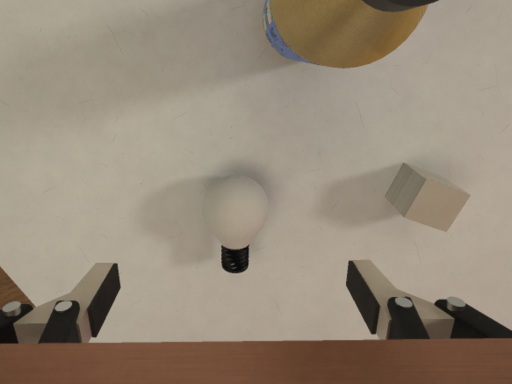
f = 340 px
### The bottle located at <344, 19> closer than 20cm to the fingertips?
yes

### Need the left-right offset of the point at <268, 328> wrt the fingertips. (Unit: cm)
I'd say 4.1cm right.

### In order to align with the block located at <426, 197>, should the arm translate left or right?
From what I can see, right.

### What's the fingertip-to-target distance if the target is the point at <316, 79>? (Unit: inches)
My estimate: 8.4in.

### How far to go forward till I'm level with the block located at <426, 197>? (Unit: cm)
About 14.4cm, forward only.

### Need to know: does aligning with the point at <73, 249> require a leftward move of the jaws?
yes

